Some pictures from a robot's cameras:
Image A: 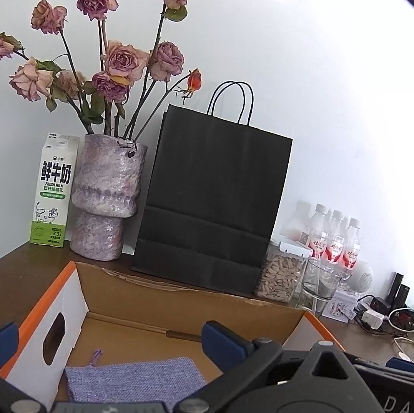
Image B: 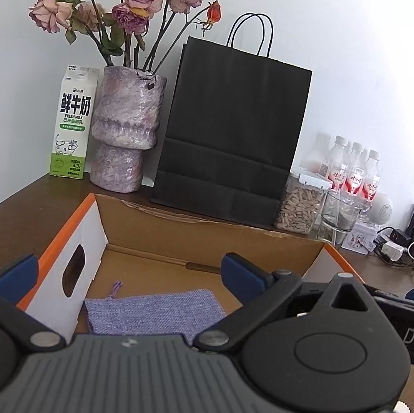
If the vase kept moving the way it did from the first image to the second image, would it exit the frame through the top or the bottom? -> The top.
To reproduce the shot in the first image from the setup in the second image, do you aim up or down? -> Up.
